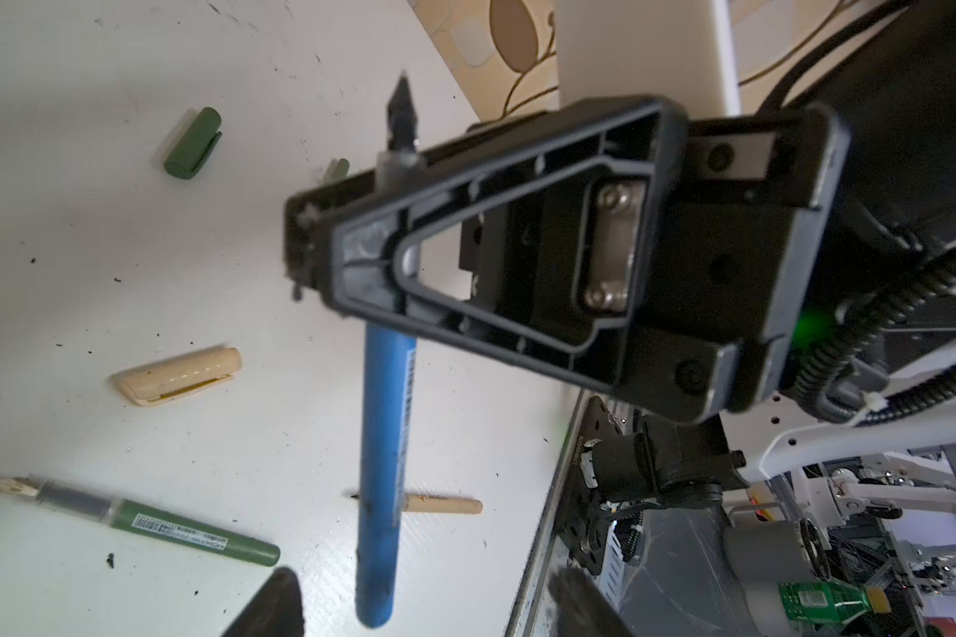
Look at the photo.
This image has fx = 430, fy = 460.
Answer farther or closer: relative to the camera, which way must the tan cap located at (177, 375) move to reach the blue pen located at (382, 469)?
closer
Picture-wise, does getting the tan cap located at (177, 375) to the green pen located at (161, 522) require moving it down or up?
down
Against the green pen located at (161, 522), is the blue pen located at (382, 469) nearer to or farther from the camera? Reply closer or farther.
closer
The tan cap located at (177, 375) stays put; if you carried the blue pen located at (382, 469) there, would you move it right or left across the image?
left
